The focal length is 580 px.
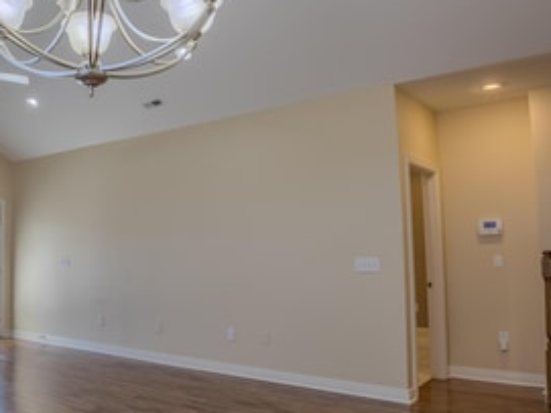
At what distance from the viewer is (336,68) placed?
17.6ft

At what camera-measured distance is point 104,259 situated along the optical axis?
7191mm

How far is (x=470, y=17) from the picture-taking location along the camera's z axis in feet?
15.3

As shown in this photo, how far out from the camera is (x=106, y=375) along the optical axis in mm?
5787

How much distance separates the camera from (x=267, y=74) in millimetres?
5545

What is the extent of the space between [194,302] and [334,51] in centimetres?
302

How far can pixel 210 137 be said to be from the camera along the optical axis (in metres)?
6.40

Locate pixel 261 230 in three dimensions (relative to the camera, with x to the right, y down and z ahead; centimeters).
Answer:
(-19, 25, 600)

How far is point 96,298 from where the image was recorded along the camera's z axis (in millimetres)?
7242

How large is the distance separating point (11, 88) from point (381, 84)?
4.20m

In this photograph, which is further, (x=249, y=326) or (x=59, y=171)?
(x=59, y=171)

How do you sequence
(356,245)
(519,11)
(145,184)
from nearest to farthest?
(519,11) < (356,245) < (145,184)

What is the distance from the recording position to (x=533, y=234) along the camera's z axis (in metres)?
6.24

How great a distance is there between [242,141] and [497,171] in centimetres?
251

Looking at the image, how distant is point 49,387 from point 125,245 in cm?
228

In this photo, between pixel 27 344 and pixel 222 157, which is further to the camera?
pixel 27 344

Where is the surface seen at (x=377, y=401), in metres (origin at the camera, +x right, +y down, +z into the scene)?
(0.80, 1.67, 5.23)

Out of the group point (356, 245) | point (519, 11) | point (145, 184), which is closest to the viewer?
point (519, 11)

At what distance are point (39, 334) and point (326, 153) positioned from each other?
16.3ft

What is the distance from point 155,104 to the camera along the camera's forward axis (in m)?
6.25

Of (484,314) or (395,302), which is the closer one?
(395,302)

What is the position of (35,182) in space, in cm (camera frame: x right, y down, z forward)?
(-358, -37, 805)

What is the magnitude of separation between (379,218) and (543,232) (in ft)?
5.04
